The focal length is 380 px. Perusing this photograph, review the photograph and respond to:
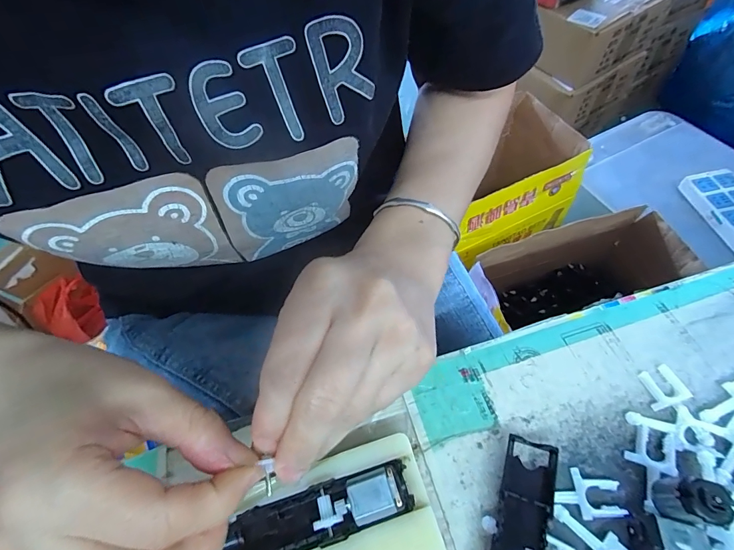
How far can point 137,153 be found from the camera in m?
0.17

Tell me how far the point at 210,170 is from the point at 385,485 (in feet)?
0.56

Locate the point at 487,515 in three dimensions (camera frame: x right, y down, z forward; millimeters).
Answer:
(59, 118, 185)

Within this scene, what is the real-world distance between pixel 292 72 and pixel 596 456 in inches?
9.49

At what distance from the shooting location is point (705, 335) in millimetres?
221

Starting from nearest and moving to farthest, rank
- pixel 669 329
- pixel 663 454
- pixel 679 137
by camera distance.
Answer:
pixel 663 454
pixel 669 329
pixel 679 137

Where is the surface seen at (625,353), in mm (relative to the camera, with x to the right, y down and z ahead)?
(151, 46, 221)

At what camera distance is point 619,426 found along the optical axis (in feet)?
0.66

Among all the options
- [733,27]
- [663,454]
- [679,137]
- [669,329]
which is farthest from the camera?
[733,27]

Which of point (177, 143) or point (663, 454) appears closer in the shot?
point (177, 143)

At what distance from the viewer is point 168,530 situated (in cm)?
11.6

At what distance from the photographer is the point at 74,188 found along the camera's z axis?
0.17m

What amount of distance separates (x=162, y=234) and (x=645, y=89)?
1617 millimetres

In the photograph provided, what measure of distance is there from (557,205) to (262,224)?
74.5cm

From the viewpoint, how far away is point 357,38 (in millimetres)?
160

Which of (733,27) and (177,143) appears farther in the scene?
(733,27)

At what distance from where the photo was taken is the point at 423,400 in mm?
219

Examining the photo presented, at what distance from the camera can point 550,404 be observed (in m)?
0.21

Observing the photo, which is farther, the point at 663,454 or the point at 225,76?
the point at 663,454

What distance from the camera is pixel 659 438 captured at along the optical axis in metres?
0.20

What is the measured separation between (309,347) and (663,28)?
1.46 meters

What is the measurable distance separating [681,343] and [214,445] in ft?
0.84

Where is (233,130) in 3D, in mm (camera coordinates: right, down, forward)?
(-60, -65, 169)
